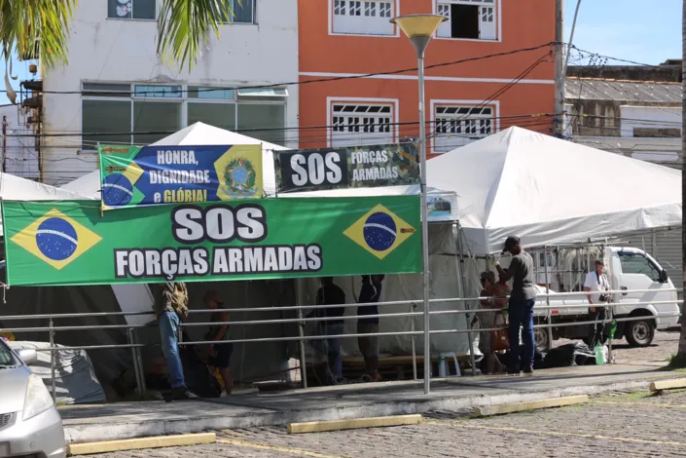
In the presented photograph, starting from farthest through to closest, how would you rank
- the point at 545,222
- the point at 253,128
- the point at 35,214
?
1. the point at 253,128
2. the point at 545,222
3. the point at 35,214

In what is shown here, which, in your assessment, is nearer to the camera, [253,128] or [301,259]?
[301,259]

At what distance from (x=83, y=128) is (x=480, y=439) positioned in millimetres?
19477

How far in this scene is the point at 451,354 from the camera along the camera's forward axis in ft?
50.0

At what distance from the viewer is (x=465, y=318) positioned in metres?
15.5

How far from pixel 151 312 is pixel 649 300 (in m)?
13.2

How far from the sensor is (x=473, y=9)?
30.3 m

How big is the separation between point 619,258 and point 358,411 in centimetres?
1340

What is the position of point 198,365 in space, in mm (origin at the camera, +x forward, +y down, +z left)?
(13266, 1759, 1853)

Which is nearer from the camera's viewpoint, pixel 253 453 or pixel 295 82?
pixel 253 453

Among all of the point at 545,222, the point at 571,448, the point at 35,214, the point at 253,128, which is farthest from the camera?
the point at 253,128

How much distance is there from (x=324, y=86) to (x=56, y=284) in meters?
17.4

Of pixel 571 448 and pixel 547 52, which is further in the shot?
pixel 547 52

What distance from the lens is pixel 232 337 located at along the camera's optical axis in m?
14.7

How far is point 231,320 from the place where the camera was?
14.7m

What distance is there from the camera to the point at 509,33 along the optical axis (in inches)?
1188

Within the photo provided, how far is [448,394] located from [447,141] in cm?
1767

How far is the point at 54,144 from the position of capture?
86.2 ft

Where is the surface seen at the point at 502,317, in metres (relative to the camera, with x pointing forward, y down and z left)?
(15.42, 1.32, -2.39)

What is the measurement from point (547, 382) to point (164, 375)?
5.01 meters

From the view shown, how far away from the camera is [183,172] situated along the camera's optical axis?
12.6 m

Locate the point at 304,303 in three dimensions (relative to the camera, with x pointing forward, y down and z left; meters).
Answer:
(15.45, 1.11, 0.58)

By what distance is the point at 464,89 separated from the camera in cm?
2944
